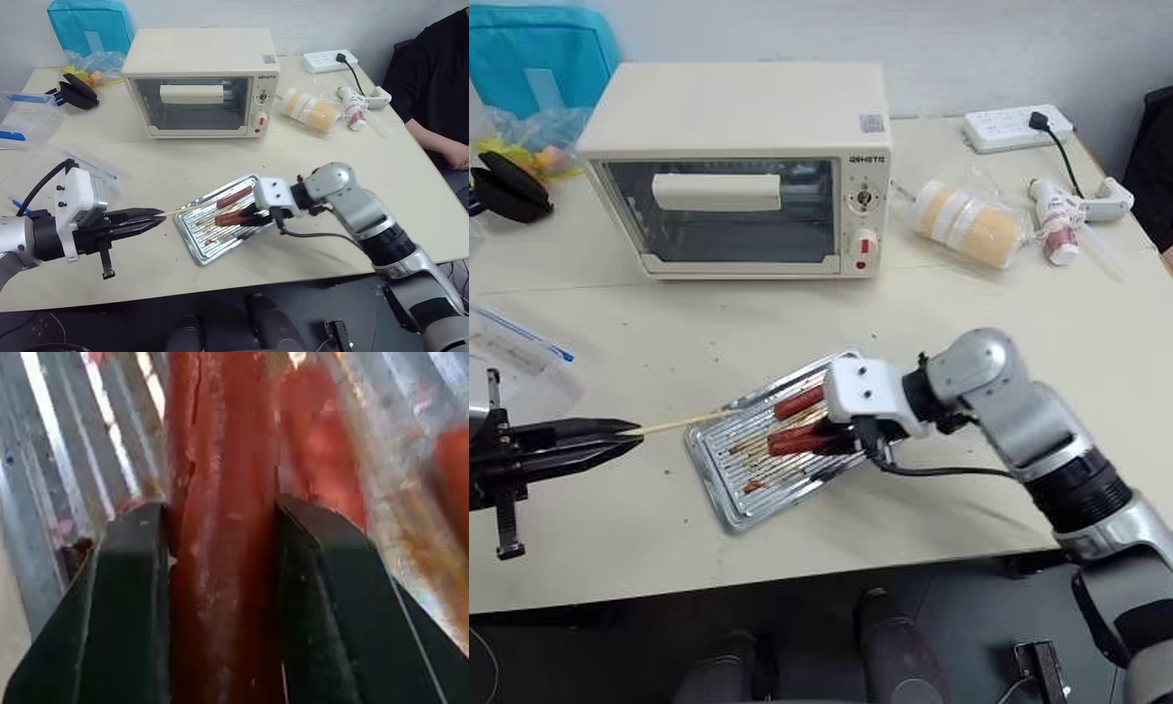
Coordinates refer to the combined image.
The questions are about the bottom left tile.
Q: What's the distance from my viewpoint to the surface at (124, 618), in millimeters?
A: The surface at (124, 618) sits about 68 millimeters away.
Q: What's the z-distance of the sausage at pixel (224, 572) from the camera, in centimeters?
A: Depth: 8.5 centimeters.
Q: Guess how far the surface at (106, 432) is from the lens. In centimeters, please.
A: 15.6 centimeters.
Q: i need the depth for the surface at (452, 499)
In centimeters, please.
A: Roughly 15.7 centimeters from the viewpoint.
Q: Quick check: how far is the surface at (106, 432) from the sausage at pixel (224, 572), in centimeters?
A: Best guess: 8.1 centimeters.
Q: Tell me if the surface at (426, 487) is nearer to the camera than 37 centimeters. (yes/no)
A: Yes
